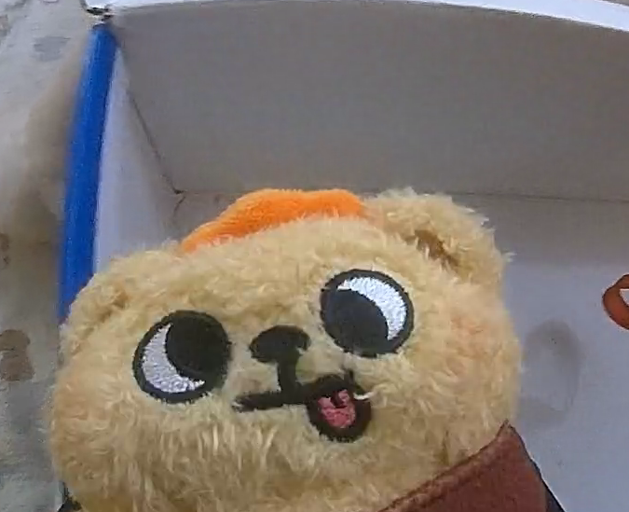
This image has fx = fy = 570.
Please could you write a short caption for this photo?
A smiling tan plush bear sits in an open, pale box.
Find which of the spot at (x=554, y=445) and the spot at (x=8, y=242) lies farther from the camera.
The spot at (x=8, y=242).
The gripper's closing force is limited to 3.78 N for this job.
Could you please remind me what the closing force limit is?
The closing force limit is 3.78 N.
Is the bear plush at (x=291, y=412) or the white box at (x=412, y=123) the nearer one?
The bear plush.
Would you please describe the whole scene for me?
A fuzzy tan plush bear with embroidered eyes and an open mouth fills the lower part of the view, with an orange patch on top of its head and something brown below its face. Behind it is an open box with a pale interior and a blue edge on the left. A stained, light-coloured surface shows at the far left, and a small part of a reddish-orange item is at the right edge.
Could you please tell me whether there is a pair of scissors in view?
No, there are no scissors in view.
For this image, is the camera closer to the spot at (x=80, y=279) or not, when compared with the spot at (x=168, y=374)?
No.
